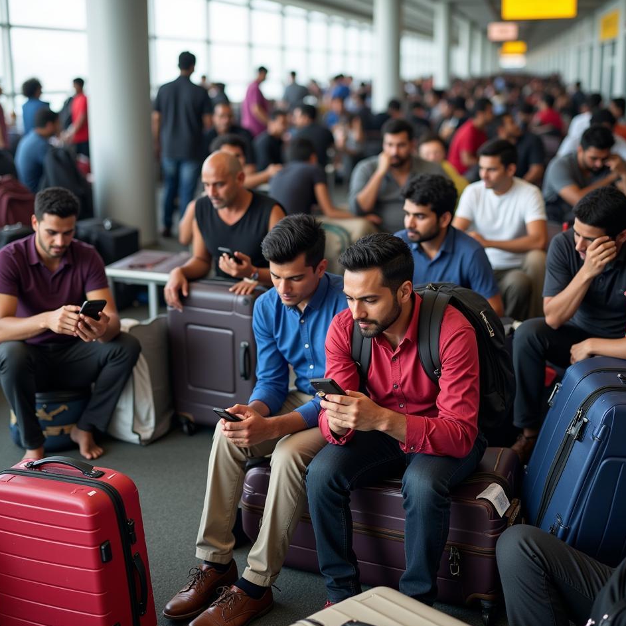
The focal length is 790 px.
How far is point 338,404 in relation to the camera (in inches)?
93.0

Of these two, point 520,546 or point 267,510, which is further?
point 267,510

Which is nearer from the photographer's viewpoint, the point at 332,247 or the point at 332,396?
the point at 332,396

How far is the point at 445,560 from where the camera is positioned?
256cm

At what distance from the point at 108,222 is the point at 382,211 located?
236cm

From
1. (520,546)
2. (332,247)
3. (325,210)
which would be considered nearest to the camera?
(520,546)

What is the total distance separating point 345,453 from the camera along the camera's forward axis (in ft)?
8.30

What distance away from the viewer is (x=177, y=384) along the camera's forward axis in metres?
4.07

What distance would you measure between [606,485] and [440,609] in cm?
69

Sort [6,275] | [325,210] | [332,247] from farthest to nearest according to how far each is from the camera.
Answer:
[325,210], [332,247], [6,275]

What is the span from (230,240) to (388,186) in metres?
1.60

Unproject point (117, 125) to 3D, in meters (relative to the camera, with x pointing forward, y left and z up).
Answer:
(7.18, 1.78, 1.70)

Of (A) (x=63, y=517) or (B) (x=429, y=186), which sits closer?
(A) (x=63, y=517)

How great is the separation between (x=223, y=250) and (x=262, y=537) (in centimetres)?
159

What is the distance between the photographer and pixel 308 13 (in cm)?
2367

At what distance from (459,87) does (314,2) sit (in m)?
4.77

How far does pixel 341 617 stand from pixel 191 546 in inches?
48.4

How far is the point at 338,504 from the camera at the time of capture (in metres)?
2.48

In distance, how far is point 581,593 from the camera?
209 centimetres

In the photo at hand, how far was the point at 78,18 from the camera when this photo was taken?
484 inches

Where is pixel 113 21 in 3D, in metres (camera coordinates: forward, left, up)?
(6.98, 1.76, 2.57)

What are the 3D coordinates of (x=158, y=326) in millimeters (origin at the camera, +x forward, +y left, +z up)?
(4033, 785, -68)

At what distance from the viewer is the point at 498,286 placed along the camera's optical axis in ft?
13.0
